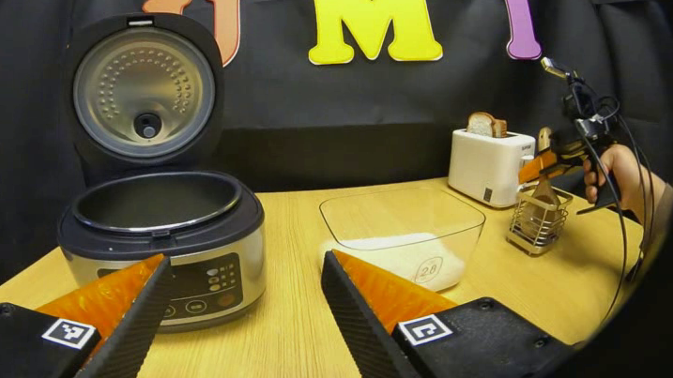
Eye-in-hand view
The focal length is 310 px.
Hey, which is nearer the camera, the surface at (370, 2) or the surface at (190, 276)?
Answer:
the surface at (190, 276)
What is the distance between the camera and the surface at (360, 96)?
Answer:
0.661 m
Say which is nearer to the lens: the surface at (263, 175) or the surface at (268, 358).
Answer:
the surface at (268, 358)
The surface at (229, 356) — depth?
Answer:
0.234 m
Along the viewing direction, how far away is the surface at (227, 261)?
Answer:
0.224 m
How much is the distance from the surface at (263, 175) to the surface at (268, 358)?
Answer:
0.564 m
